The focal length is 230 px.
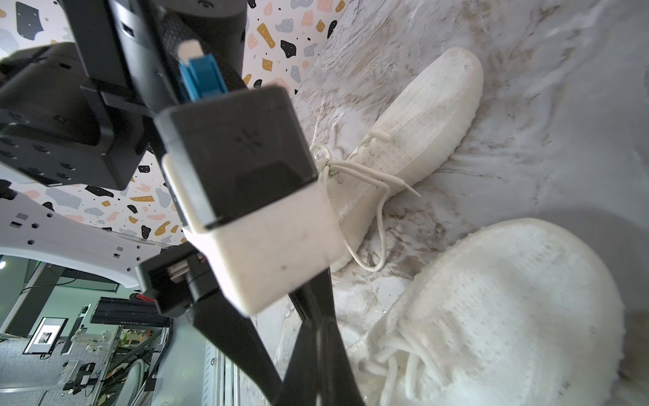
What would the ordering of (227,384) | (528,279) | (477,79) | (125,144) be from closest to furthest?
(528,279)
(125,144)
(477,79)
(227,384)

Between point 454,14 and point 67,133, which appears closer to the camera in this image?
point 67,133

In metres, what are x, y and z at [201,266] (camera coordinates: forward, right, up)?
(0.105, -0.055, -0.028)

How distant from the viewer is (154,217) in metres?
0.712

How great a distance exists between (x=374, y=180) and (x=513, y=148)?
0.329 feet

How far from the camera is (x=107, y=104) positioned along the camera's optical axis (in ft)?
0.387

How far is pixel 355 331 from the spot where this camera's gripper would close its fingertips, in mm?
138

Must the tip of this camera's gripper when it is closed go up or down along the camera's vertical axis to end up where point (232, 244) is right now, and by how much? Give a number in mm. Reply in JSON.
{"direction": "up", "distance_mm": 42}

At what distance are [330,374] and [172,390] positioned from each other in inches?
27.35

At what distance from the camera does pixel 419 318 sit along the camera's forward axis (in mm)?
134

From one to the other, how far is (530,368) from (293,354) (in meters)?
0.111

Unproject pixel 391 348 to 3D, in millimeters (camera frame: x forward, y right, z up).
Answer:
(133, 42, -81)

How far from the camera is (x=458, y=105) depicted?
182 millimetres

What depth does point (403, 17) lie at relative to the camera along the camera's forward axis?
32.5 centimetres

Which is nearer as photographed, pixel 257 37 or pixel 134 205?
pixel 257 37

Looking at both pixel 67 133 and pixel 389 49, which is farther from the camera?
pixel 389 49

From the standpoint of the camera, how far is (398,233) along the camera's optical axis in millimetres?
214

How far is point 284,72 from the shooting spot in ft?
1.952

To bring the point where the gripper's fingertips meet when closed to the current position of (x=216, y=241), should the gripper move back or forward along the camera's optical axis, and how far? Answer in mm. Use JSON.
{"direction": "back", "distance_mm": 47}

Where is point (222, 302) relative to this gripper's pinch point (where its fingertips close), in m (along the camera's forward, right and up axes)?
(0.004, -0.043, 0.009)

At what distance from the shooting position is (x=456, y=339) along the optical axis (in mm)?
124

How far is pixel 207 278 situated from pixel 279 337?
238 millimetres

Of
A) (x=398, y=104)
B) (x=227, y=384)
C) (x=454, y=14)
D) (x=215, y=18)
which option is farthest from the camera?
(x=227, y=384)

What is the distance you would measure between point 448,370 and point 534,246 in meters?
0.074

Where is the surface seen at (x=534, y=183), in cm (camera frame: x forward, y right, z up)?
(14.9, 14.1, 1.1)

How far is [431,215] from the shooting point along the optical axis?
0.639 ft

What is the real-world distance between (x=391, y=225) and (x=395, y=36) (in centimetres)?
26.3
